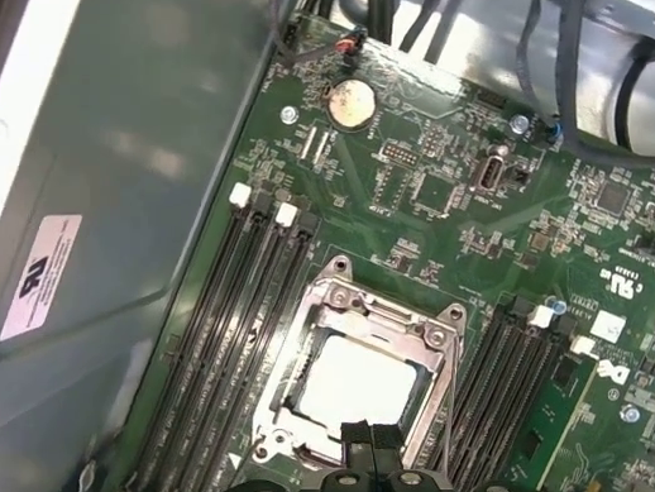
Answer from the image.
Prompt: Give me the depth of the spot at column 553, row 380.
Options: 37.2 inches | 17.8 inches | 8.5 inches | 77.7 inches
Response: 8.5 inches

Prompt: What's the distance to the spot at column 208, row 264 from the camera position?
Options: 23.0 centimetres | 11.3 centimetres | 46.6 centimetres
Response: 23.0 centimetres

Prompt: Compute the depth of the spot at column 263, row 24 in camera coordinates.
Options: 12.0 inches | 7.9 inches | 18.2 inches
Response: 7.9 inches

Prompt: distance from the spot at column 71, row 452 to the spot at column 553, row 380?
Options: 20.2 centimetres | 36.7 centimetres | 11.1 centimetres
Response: 20.2 centimetres

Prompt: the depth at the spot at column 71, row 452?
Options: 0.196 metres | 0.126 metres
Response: 0.196 metres

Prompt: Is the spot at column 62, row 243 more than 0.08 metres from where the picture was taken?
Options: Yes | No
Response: Yes

